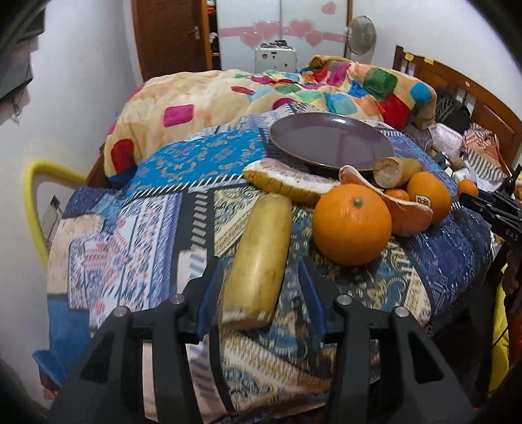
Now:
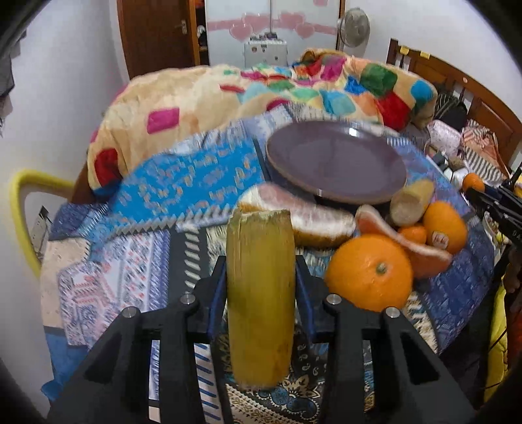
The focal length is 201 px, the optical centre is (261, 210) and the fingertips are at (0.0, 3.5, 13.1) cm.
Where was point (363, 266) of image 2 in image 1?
[342, 201]
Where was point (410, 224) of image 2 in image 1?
[392, 187]
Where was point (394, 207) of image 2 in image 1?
[377, 173]
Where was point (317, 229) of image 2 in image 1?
[307, 186]
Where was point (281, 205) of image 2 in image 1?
[277, 170]
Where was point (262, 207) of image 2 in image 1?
[261, 172]
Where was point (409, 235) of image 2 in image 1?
[391, 194]
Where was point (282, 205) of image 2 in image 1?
[279, 170]
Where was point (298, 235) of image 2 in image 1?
[291, 191]
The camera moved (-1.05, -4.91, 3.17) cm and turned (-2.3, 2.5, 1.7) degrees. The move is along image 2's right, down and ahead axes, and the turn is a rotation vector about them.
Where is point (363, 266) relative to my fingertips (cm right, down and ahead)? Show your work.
Match in image 1: (342, 201)
Lens distortion: too large to triangulate
Depth ≈ 10.9 cm
Right of the camera ≈ 6.3 cm
Down from the camera ≈ 3.5 cm
Offset = (right, down, depth) - fingertips = (6.3, 3.5, 10.9) - (0.0, 3.5, 13.1) = (6.3, 0.0, -2.2) cm
Is that point where the fingertips would close? no
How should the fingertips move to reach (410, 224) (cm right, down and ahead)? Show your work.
Match in image 1: (392, 187)
Lens distortion: too large to triangulate
Depth ≈ 15.1 cm
Right of the camera ≈ 14.0 cm
Down from the camera ≈ 1.4 cm
Offset = (right, down, depth) - fingertips = (14.0, 1.4, 15.1) - (0.0, 3.5, 13.1) = (14.0, -2.1, 2.0) cm
Is that point where the fingertips would close? no
